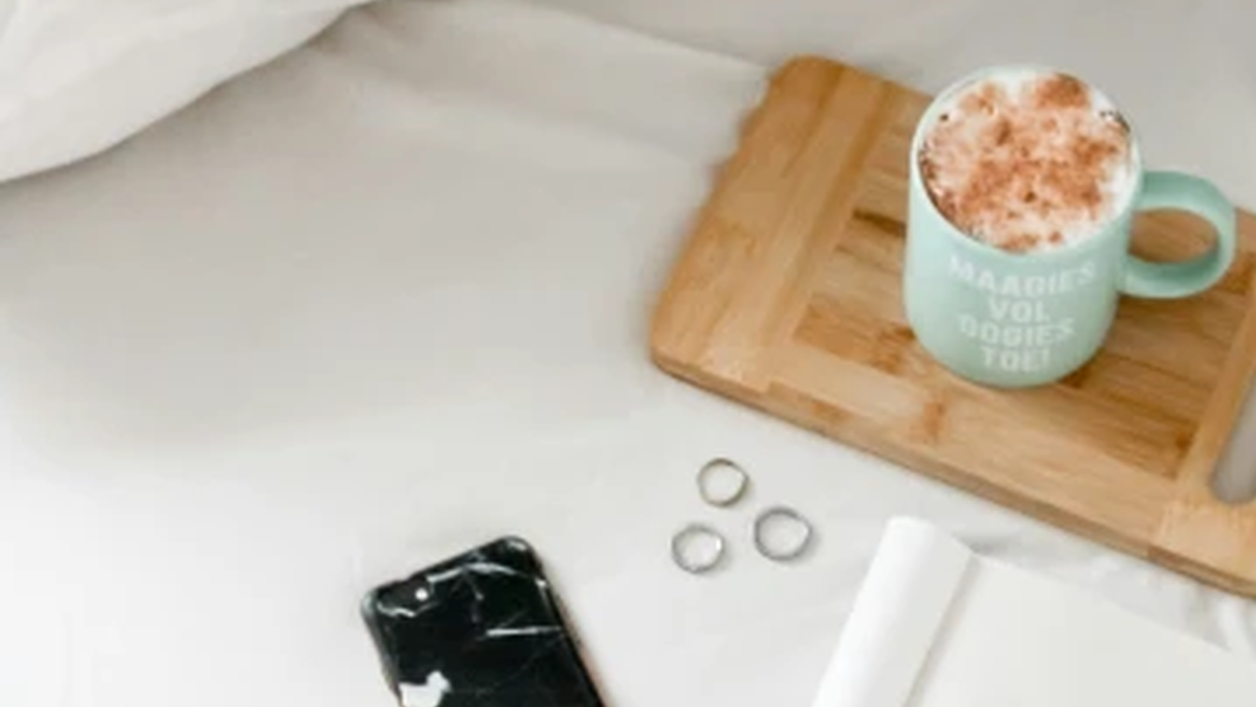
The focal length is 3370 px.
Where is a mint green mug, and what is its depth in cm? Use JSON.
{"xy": [1051, 278], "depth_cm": 125.4}
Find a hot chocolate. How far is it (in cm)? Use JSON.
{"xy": [1026, 162], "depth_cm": 126.1}
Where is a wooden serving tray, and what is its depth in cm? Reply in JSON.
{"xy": [1016, 449], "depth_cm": 132.0}
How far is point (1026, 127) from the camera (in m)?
1.267
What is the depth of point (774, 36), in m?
1.406
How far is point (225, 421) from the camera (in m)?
1.307
